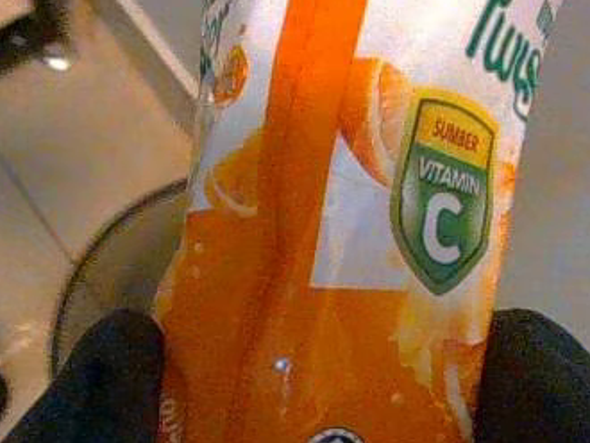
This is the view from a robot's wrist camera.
Prompt: Estimate how far from the lens point 497,200 is. A rough figure will do.
Response: ~8 cm

Prompt: Report the depth value at point 204,104. A rough figure will do.
Response: ~9 cm

Prompt: What's the camera depth reading for point 422,442? A rough figure will do.
Response: ~8 cm

Prompt: Could you work out the distance between point 204,104 and point 97,438? A rough figure will do.
Response: ~4 cm

Prompt: How far into the scene is point 315,225, counting from the camera? A rough figure will do.
Response: ~8 cm

Prompt: How much distance separates the camera from point 99,368? A rough figure will do.
Response: ~7 cm

Prompt: What distance is point 576,388 from the camera at? A rough figure will do.
Response: ~7 cm

